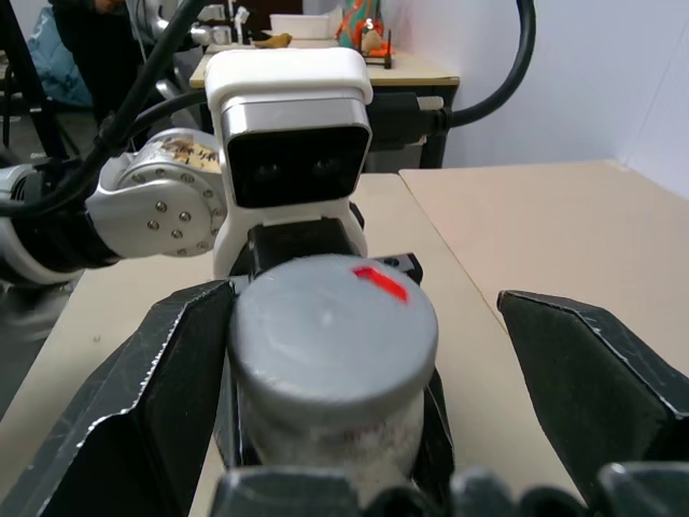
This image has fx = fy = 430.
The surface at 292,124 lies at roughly 4.5 inches from the camera.
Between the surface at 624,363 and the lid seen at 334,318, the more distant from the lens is the lid seen at 334,318.
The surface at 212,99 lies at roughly 4.5 inches from the camera.
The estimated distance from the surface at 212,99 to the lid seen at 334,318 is 2.7 inches.
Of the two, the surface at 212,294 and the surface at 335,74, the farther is the surface at 335,74.
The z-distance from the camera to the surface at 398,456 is 3.6 inches.
